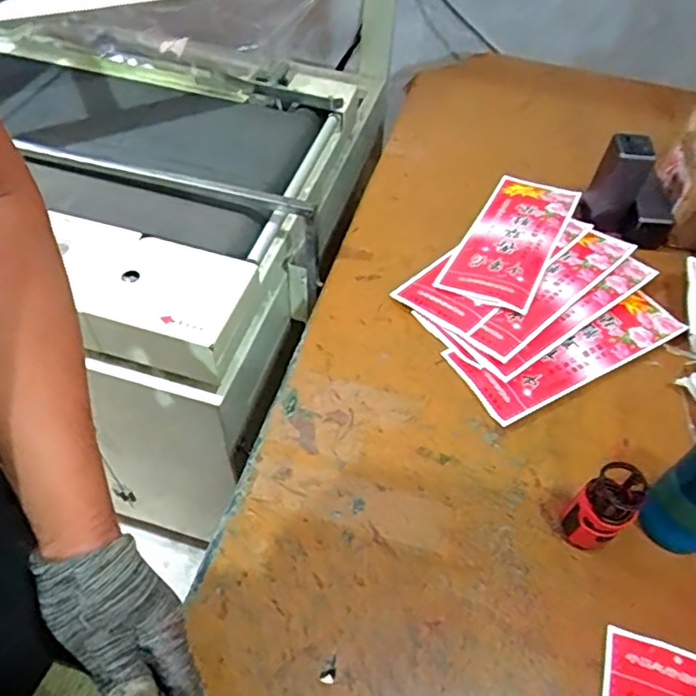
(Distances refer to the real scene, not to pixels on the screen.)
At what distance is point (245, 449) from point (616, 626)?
53.3cm

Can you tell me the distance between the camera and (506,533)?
0.582 m

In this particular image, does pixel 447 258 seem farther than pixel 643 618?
Yes

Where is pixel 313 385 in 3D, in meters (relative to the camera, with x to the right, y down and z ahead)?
(-0.040, 0.044, 0.691)

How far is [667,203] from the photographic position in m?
0.816

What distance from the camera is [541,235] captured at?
2.655 feet

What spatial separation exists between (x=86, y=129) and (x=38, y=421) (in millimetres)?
779

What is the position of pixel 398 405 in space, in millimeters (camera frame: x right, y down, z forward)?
(58, 65, 671)

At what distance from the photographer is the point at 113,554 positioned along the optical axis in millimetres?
387

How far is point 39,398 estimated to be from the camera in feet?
1.225

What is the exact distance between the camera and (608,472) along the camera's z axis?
0.530m

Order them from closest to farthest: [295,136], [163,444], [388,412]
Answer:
[388,412] < [163,444] < [295,136]

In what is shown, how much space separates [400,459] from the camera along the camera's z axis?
24.83 inches

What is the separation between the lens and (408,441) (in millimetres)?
643

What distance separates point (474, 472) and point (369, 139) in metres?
1.025

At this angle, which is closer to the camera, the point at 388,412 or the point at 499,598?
the point at 499,598

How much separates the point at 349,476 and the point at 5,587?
0.315 m

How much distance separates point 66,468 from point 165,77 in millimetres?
949

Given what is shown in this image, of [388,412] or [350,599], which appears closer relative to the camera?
[350,599]

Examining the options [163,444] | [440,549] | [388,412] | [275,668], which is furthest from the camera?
[163,444]

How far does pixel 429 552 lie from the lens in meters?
0.569

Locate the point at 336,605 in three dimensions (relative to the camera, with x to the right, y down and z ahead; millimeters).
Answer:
(-10, 233, 536)

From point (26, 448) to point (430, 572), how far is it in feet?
1.200
